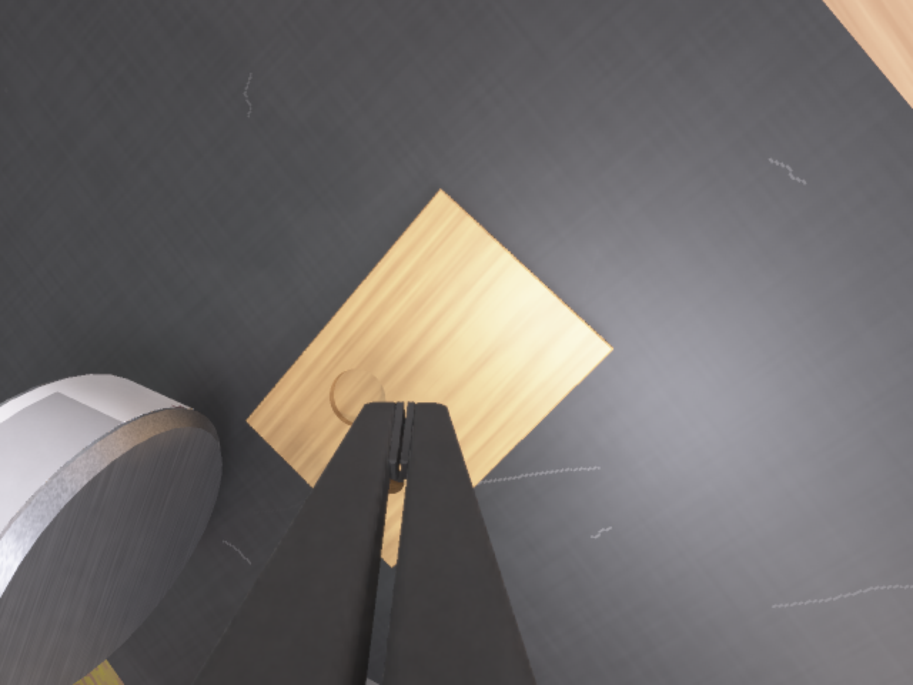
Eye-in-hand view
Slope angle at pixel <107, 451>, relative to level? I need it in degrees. 75°
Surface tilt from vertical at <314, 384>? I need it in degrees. 90°
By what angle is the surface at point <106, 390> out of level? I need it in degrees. 89°
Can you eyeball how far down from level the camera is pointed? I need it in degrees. 77°
